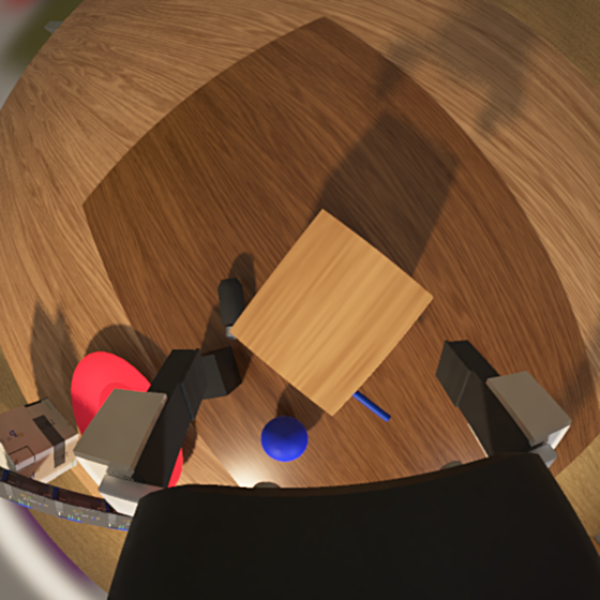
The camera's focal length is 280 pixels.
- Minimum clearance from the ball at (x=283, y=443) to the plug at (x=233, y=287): 3.1in
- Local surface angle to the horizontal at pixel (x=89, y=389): 26 deg
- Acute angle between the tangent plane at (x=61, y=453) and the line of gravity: 0 deg
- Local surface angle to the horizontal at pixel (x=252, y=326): 0 deg
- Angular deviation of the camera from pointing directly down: 10 deg
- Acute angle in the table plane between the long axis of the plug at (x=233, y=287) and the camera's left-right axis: 83 deg
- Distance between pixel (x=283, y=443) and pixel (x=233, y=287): 5.4in
